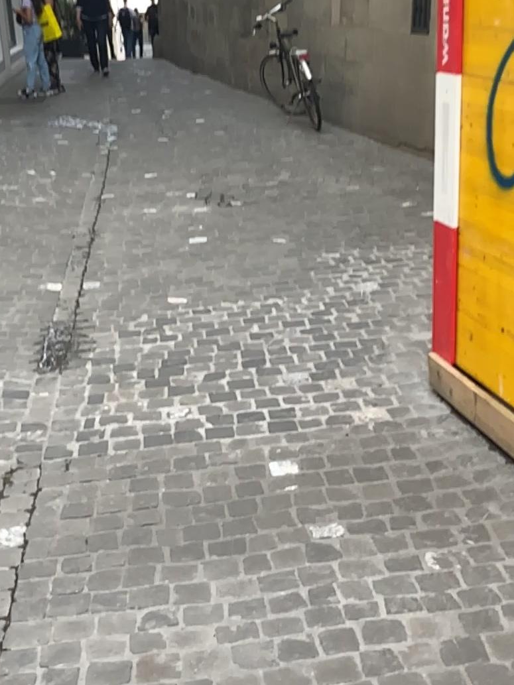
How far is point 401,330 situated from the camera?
4555 mm

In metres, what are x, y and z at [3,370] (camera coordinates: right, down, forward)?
(-1.04, 0.12, 4.35)

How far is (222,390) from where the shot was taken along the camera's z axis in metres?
4.04

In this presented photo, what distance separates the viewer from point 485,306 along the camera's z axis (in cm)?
346

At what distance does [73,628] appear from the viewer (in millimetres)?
2631

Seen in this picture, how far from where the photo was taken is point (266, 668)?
2420 millimetres

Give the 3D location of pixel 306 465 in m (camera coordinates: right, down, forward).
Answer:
(0.16, 0.40, 3.39)

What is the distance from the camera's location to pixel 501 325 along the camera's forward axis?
338 cm

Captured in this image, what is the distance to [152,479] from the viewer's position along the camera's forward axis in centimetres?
338

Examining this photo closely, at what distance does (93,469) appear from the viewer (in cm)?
347

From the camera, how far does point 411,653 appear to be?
2.42 m
